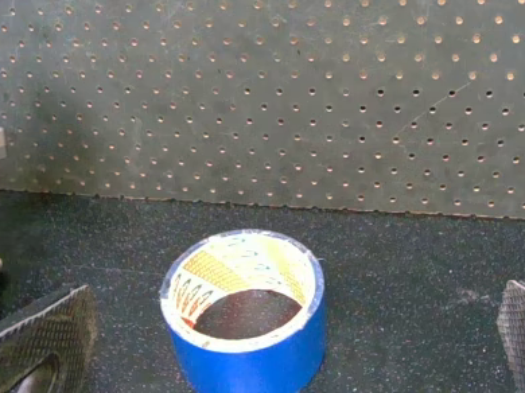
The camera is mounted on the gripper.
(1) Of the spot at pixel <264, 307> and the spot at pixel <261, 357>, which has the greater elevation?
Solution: the spot at pixel <261, 357>
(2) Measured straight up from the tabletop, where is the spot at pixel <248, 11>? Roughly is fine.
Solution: approx. 16 cm
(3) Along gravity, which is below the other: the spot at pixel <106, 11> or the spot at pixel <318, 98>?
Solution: the spot at pixel <318, 98>
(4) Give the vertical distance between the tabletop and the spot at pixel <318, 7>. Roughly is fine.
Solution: approx. 16 cm
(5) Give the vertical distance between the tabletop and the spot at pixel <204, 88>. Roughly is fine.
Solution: approx. 10 cm
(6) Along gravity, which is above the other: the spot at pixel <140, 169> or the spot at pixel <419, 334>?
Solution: the spot at pixel <140, 169>
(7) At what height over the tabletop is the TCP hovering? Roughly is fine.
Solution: approx. 16 cm
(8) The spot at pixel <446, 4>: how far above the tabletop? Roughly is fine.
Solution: approx. 16 cm
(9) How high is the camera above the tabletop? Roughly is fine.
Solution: approx. 24 cm
